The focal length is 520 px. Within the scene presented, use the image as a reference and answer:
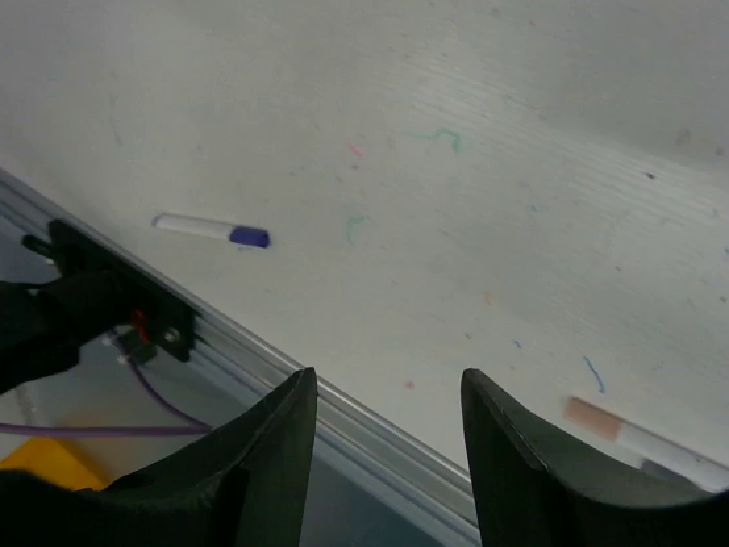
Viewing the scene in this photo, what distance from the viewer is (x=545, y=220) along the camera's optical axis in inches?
10.07

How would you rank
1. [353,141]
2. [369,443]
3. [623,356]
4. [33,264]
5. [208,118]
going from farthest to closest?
1. [33,264]
2. [369,443]
3. [208,118]
4. [353,141]
5. [623,356]

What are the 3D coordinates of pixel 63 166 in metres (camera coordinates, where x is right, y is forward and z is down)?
(-0.284, 0.500, -0.102)

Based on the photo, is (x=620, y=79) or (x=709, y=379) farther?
(x=709, y=379)

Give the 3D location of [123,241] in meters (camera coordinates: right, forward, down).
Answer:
(-0.229, 0.502, -0.031)

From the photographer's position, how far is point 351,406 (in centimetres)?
41.1

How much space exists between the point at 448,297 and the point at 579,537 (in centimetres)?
25.4

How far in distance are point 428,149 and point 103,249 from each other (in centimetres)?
37.4

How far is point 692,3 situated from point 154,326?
1.609ft

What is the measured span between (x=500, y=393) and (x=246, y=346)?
1.212 ft

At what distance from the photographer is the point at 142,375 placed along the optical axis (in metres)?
0.604

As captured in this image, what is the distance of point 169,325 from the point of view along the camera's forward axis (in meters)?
0.499

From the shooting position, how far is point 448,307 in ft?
1.038

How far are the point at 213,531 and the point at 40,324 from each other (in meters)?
0.433

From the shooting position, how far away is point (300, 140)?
1.058ft

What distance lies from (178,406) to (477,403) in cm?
53.8

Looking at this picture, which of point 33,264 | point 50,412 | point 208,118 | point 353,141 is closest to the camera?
point 353,141

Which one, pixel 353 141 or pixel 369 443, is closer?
pixel 353 141

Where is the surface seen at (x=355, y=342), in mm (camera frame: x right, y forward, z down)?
(-6, 380, 50)

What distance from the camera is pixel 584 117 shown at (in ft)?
0.735

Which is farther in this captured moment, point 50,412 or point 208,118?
point 50,412

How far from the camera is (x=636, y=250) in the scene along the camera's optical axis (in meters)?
0.237

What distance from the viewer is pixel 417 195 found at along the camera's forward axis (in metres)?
0.292
